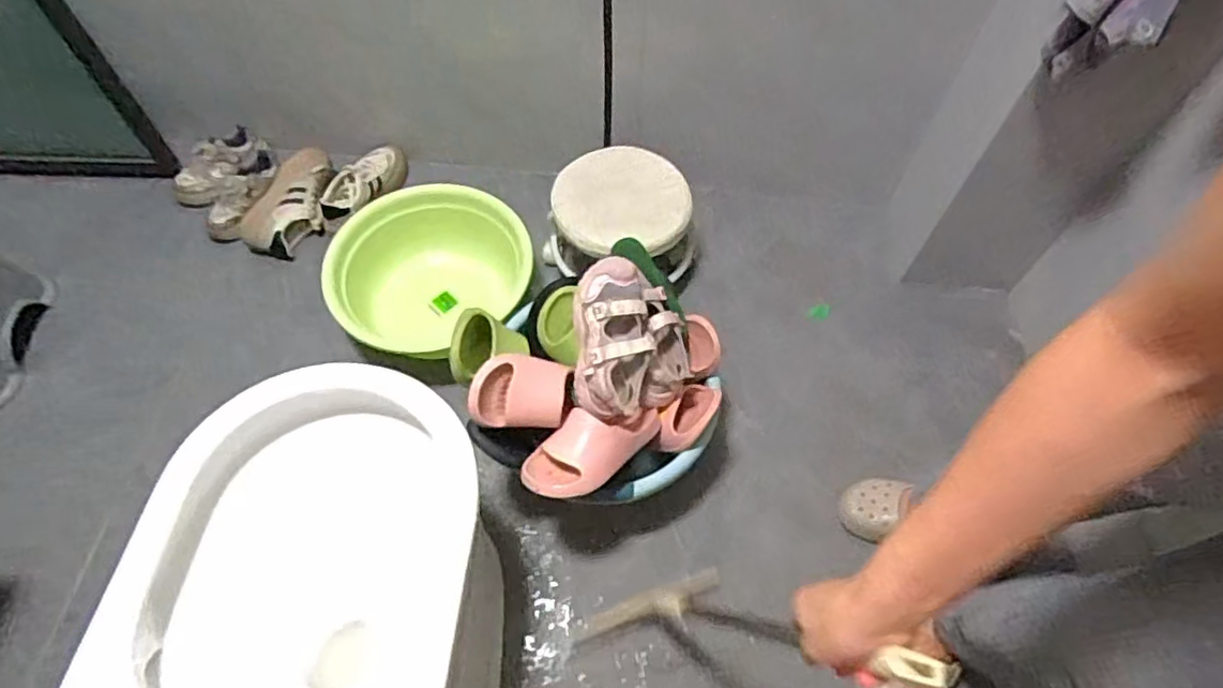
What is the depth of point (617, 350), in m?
0.94
